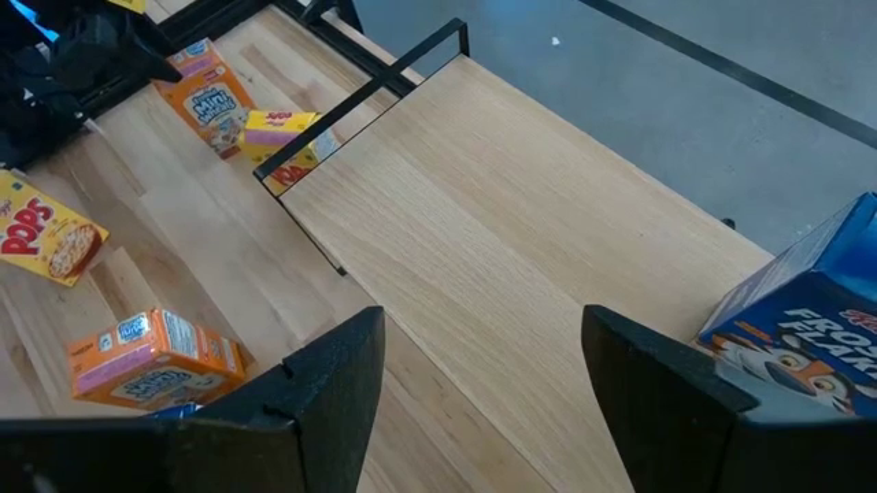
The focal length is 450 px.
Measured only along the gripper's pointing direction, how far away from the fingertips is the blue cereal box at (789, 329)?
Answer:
2.4 in.
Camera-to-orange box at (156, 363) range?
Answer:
12.9 in.
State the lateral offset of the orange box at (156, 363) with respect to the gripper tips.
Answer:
8.9 in left.
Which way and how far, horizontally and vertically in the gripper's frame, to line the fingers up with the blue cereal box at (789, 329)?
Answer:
5.1 in right, 1.5 in down.
